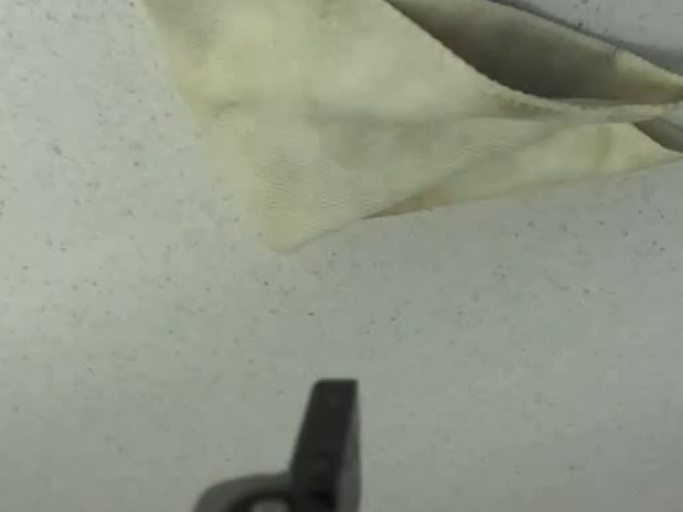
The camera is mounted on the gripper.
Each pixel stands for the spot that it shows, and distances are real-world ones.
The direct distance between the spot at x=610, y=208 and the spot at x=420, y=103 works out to 124 millimeters.
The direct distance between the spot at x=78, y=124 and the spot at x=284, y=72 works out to 102 millimeters.
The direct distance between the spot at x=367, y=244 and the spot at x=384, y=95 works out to 103 millimeters.
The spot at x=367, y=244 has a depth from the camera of 460 millimeters.
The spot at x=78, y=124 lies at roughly 428 millimeters from the camera.
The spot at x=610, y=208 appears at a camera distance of 442 millimeters.
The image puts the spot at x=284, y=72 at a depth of 381 millimeters.
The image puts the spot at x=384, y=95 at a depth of 374 millimeters.
